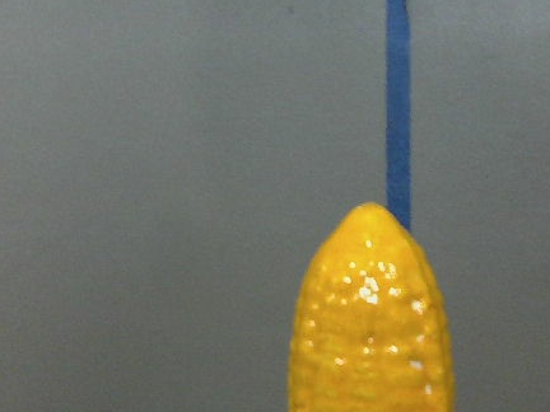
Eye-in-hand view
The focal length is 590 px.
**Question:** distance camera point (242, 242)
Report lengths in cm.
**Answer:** It's about 25.7 centimeters away.

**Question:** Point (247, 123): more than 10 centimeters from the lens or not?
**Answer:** yes

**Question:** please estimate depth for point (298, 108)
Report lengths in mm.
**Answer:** Approximately 251 millimeters.

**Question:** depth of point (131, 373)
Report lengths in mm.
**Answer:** Maybe 269 millimeters.

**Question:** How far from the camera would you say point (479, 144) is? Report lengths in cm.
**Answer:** 23.4 centimeters.

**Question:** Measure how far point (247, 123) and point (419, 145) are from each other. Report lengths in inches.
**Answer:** ~2.9 inches

